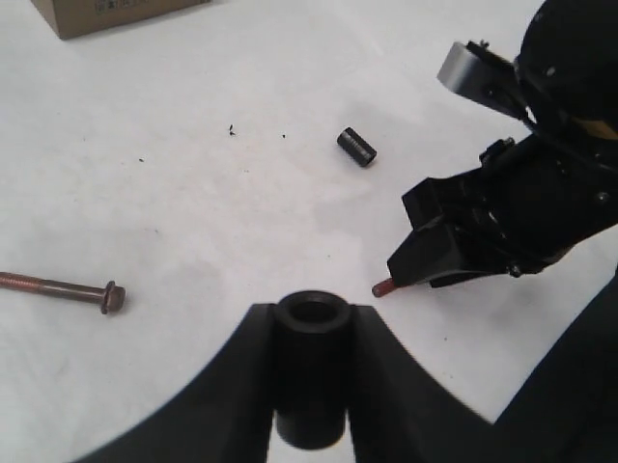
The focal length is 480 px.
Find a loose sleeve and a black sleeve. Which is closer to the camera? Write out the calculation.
Loose sleeve: at (357, 147), depth: about 39.4 cm
Black sleeve: at (310, 371), depth: about 10.1 cm
Compare the depths: 10.1 < 39.4
Answer: black sleeve
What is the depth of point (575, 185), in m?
0.229
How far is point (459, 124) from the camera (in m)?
0.465
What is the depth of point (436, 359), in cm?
33.1
